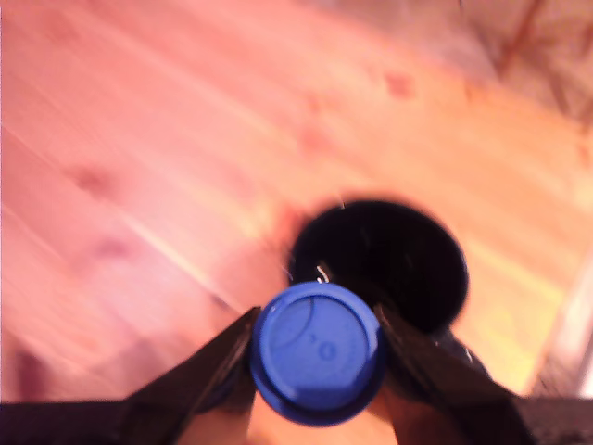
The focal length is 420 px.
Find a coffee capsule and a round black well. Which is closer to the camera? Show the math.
Coffee capsule: pixel (318, 352), depth ≈ 10.7 cm
Round black well: pixel (381, 264), depth ≈ 24.3 cm
Depths: 10.7 < 24.3
Closer: coffee capsule
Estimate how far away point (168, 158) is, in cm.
32.8
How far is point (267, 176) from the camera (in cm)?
32.3
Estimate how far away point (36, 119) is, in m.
0.344
